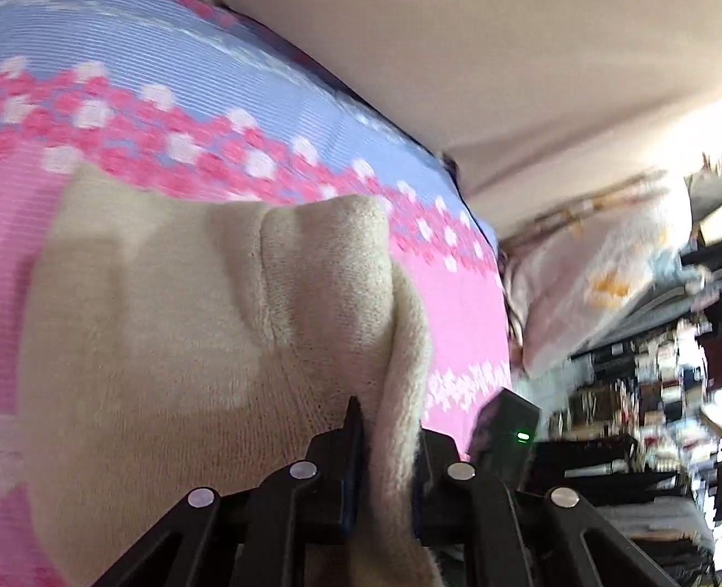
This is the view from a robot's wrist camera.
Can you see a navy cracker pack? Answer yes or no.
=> no
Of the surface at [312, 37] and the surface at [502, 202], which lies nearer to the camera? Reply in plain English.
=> The surface at [312, 37] sits closer.
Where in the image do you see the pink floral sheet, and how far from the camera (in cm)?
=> [126, 120], 24.2 cm
